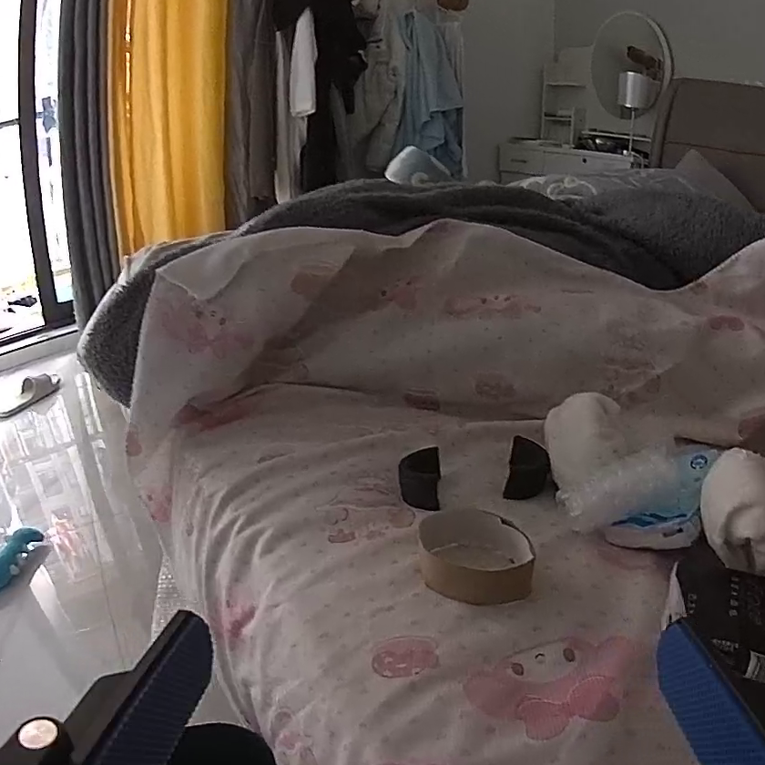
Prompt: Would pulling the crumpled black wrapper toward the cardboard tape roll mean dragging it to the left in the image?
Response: yes

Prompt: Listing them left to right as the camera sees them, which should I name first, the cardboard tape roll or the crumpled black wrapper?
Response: the cardboard tape roll

